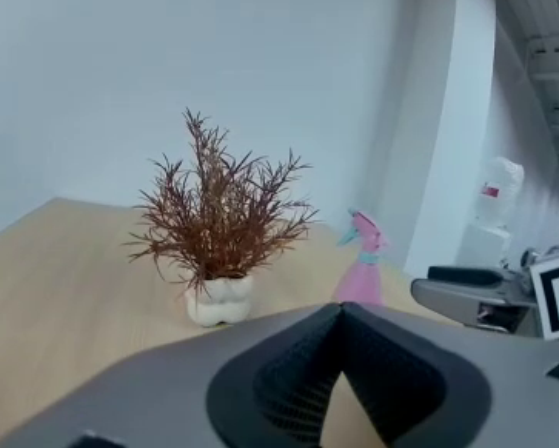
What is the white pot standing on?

A light wooden table

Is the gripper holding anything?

No, the gripper isn't holding anything.

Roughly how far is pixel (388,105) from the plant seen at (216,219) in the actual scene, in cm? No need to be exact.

107

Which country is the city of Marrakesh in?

Morocco

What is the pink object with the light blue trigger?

A spray bottle

